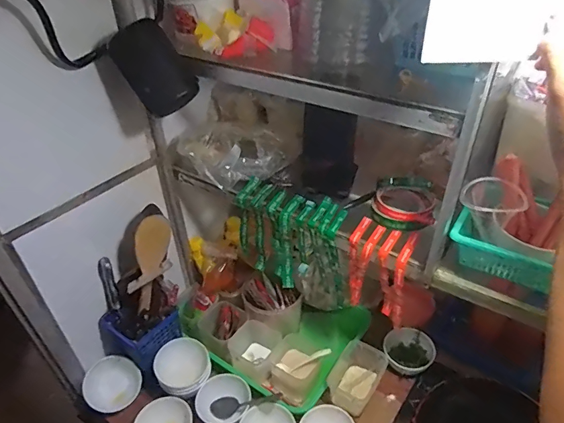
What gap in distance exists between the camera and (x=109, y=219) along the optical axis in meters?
0.682

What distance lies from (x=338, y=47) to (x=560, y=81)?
0.295 meters

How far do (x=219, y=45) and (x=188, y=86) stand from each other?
0.071 meters

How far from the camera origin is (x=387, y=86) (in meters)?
0.533

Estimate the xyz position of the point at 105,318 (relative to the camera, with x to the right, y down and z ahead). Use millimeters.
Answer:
(-306, 187, 710)

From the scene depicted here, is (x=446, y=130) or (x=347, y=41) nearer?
(x=446, y=130)

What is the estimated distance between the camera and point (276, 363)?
2.414 ft

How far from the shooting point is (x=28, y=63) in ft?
1.685

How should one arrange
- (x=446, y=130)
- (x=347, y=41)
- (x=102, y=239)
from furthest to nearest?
(x=102, y=239) → (x=347, y=41) → (x=446, y=130)

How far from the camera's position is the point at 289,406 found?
0.669 meters

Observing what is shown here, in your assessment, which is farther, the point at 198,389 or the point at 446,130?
the point at 198,389

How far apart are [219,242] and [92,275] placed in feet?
0.927

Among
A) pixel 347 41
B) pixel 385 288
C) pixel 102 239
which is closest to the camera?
pixel 347 41

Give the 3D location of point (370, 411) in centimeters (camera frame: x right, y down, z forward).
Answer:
(15.6, 35.4, 69.9)

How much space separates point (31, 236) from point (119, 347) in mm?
254

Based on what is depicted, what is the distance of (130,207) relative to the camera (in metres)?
0.705

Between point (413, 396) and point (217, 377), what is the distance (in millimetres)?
356

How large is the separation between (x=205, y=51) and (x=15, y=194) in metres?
0.376

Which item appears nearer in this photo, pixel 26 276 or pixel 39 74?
pixel 39 74

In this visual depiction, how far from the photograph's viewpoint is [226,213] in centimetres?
89.4

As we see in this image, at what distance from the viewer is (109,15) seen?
23.43 inches

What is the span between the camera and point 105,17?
0.592 m

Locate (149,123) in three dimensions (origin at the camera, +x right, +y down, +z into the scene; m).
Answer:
(-0.210, -0.138, 0.664)
